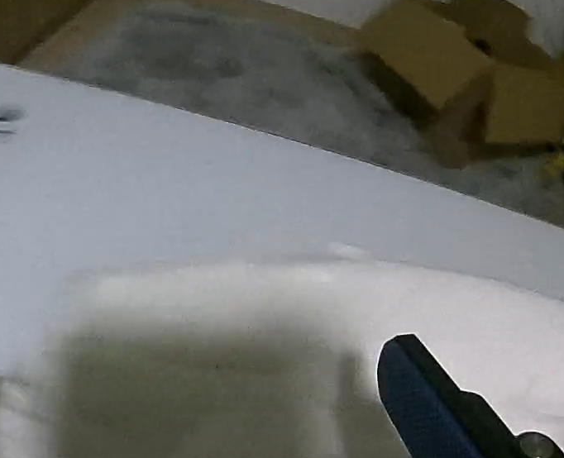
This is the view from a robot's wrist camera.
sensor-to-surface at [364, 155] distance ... 107 cm
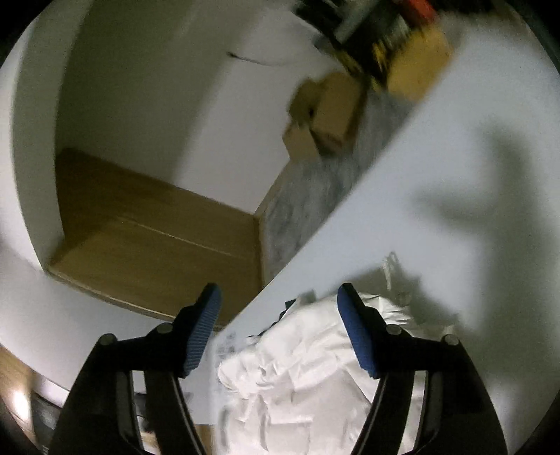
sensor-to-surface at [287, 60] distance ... 108 cm
